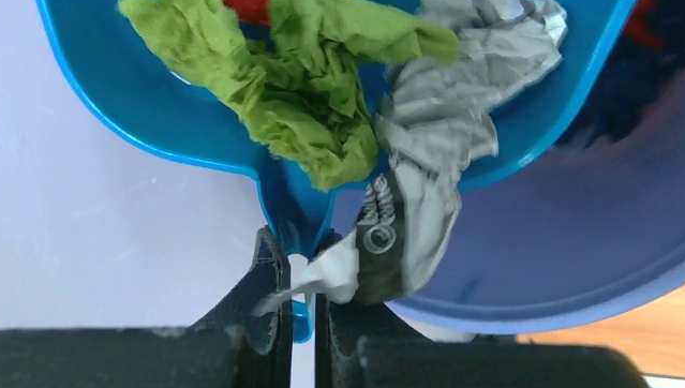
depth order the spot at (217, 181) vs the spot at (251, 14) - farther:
The spot at (217, 181)
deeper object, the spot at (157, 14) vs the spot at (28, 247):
The spot at (28, 247)
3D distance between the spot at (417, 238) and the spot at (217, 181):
224 millimeters
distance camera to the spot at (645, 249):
171 millimeters
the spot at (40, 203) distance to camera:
210 millimeters
